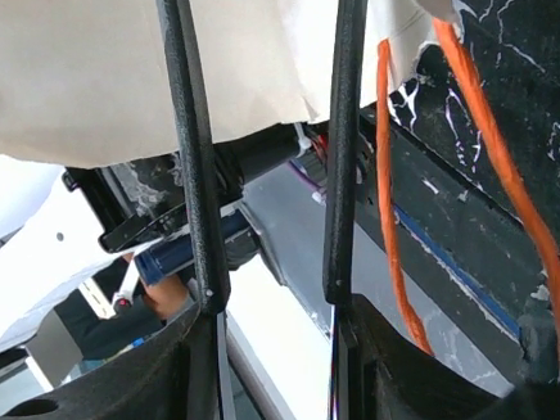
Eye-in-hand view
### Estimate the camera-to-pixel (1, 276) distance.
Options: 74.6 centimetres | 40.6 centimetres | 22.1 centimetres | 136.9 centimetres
40.6 centimetres

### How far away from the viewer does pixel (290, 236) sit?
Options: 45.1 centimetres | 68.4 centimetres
68.4 centimetres

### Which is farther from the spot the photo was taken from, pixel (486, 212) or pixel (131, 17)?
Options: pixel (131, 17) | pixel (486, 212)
pixel (486, 212)

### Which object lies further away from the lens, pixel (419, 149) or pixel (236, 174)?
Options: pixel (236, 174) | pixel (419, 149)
pixel (236, 174)

